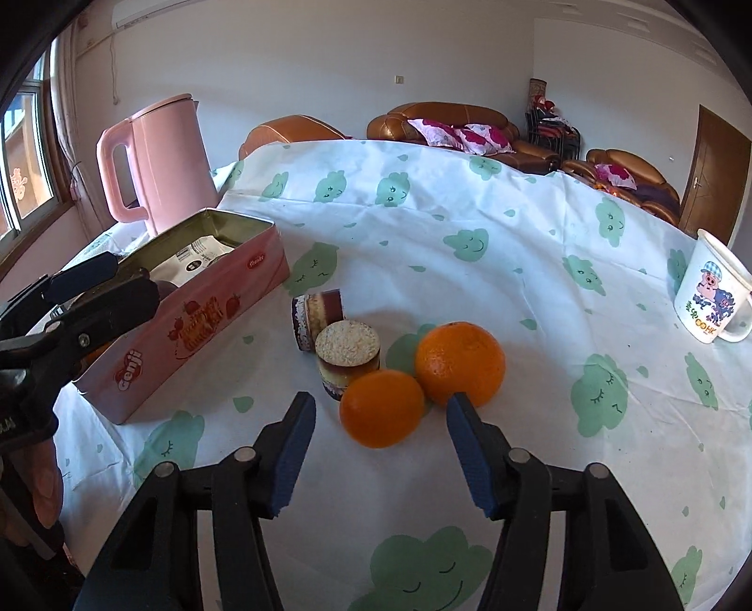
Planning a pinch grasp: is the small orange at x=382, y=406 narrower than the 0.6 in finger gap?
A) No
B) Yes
A)

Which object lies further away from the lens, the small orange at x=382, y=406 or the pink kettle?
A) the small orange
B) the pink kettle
B)

